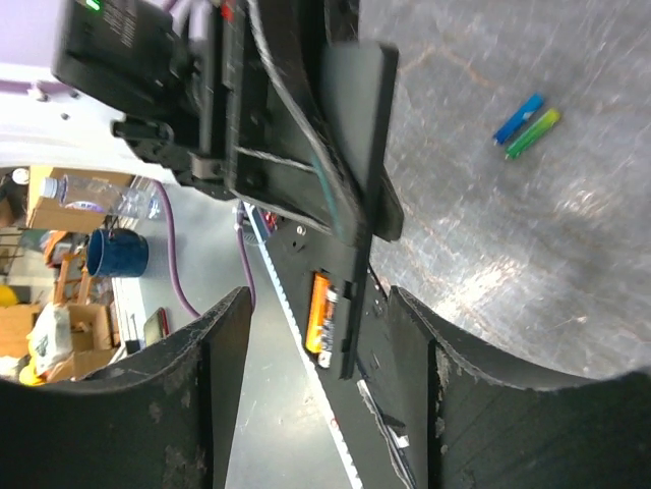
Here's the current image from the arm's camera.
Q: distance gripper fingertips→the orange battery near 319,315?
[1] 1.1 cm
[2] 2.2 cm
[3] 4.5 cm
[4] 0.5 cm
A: [3] 4.5 cm
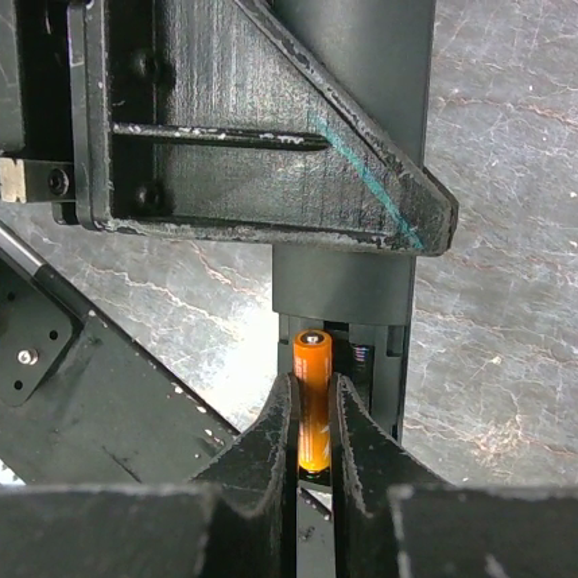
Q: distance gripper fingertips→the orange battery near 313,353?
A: 1.6 cm
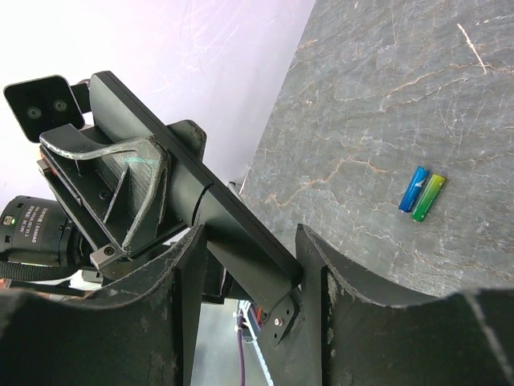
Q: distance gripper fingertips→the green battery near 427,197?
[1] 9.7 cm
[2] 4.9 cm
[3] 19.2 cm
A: [3] 19.2 cm
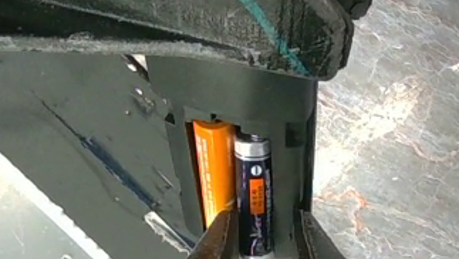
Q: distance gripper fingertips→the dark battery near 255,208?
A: 0.9 cm
